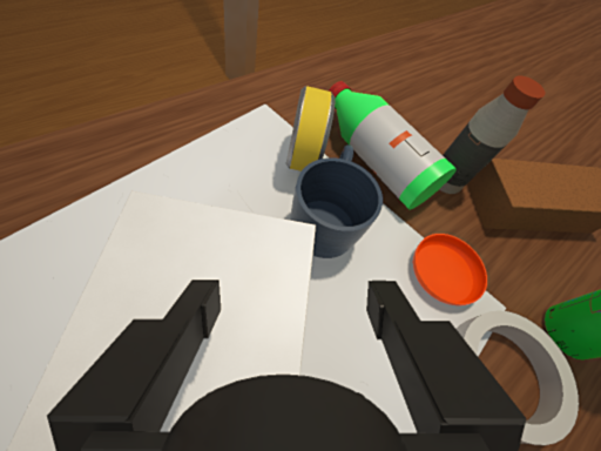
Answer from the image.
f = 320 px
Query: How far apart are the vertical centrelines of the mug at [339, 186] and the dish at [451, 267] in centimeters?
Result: 13.2
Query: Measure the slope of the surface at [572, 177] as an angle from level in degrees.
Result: 0
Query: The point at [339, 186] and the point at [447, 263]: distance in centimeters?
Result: 14.0
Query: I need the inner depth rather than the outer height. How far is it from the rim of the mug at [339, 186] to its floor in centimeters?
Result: 6.0
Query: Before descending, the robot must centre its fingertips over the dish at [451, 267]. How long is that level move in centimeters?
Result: 18.8
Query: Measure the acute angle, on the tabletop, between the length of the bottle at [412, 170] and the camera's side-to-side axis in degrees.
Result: 54
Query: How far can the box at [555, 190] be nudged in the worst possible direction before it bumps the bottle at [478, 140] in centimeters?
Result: 0.5
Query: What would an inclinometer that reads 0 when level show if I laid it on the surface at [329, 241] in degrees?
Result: 87
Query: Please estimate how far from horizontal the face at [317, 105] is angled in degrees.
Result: 11
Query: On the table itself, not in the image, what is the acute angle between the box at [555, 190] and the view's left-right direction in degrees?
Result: 3
